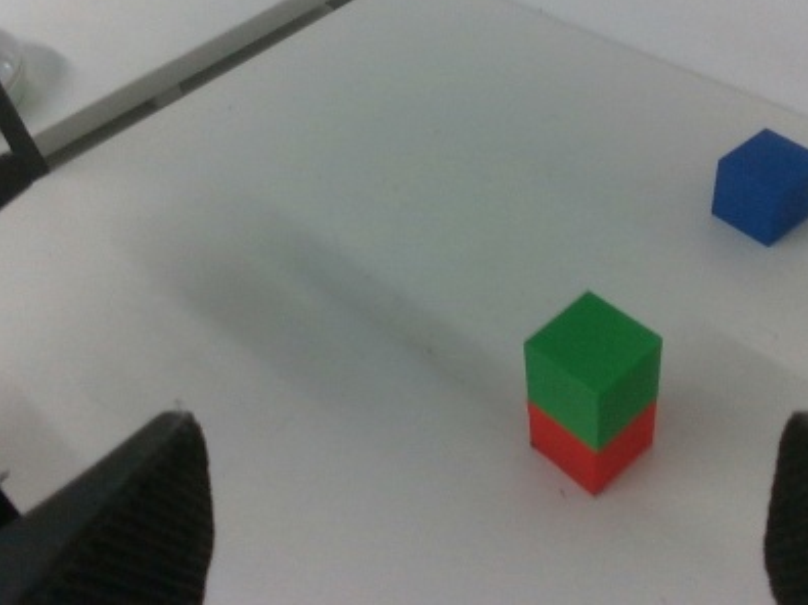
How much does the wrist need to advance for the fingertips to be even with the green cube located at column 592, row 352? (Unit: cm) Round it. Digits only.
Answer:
31
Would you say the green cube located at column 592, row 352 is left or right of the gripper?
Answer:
right
